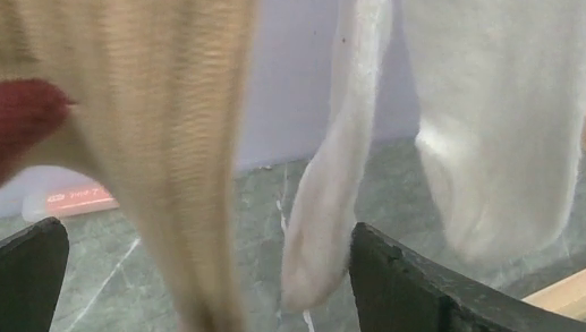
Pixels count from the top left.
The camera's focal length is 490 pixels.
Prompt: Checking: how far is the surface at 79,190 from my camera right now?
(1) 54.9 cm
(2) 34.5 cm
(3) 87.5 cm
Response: 2

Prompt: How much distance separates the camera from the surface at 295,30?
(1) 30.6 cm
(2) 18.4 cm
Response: 1

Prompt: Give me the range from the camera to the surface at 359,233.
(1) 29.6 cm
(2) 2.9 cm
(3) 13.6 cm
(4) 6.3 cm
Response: 3

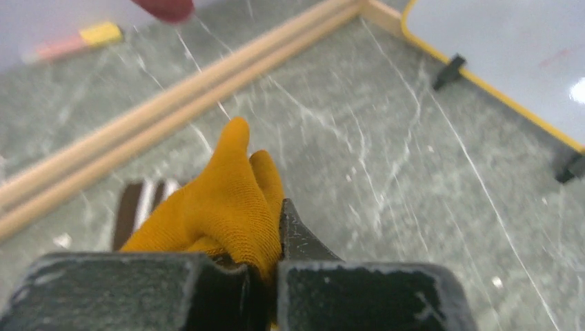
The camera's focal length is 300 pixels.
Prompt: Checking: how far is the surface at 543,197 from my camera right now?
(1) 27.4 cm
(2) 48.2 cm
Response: 1

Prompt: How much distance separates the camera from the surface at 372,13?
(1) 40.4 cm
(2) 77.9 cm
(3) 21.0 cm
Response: 1

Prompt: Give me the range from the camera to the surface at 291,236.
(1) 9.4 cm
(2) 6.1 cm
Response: 1

